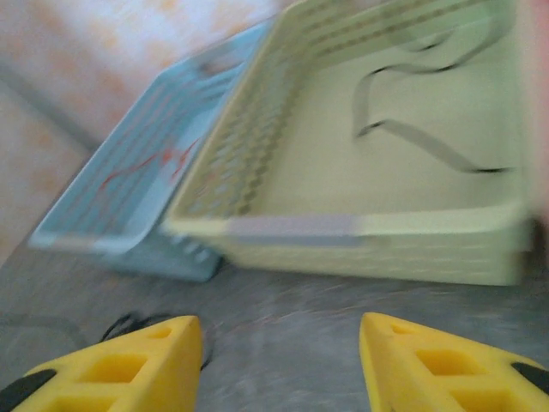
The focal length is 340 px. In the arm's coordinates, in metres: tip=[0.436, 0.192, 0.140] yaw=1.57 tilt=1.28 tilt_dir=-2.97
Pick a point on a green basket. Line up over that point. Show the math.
Green basket: at (292, 227)
Going straight down, the gripper lands: below the picture
Gap right in the picture ~ -0.012 m
Gap up in the picture ~ 0.067 m
Picture right, in the arm's axes = (cos(yaw), sin(yaw)) = (cos(1.57), sin(1.57)) = (0.001, 1.000)
Picture up, in the arm's axes = (-sin(yaw), cos(yaw)) = (-1.000, 0.001)
Move = gap right * picture right + gap up * picture up = -0.012 * (0.001, 1.000) + 0.067 * (-1.000, 0.001) = (-0.067, -0.012) m
Goal = tip + move = (0.436, 0.192) + (-0.067, -0.012) = (0.369, 0.180) m
Length of the move = sqrt((-0.067)**2 + (-0.012)**2) = 0.068 m
Lined up before the move (within 0.02 m)? 0.068 >= 0.02, so no
